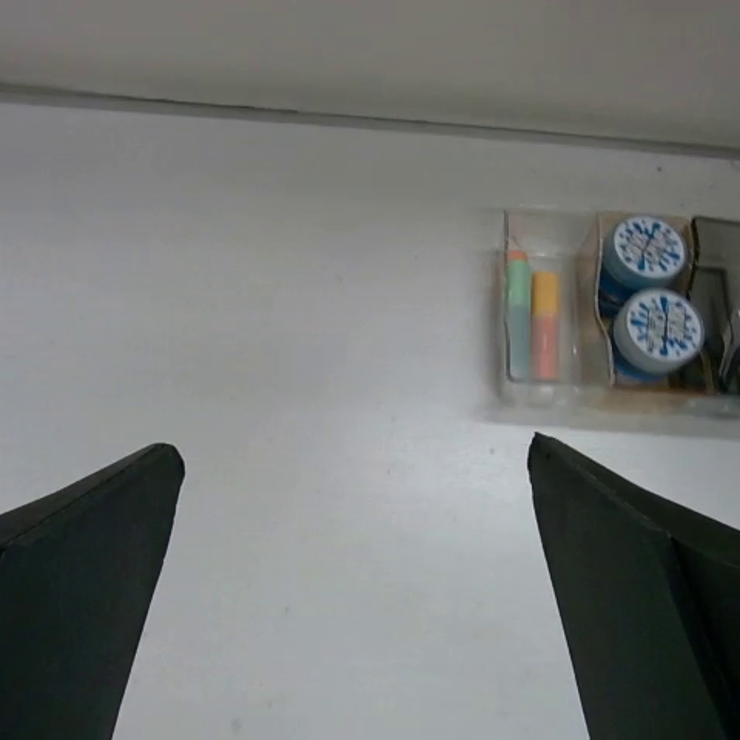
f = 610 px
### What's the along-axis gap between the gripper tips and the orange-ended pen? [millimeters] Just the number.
282

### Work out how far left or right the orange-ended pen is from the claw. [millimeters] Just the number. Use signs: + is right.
157

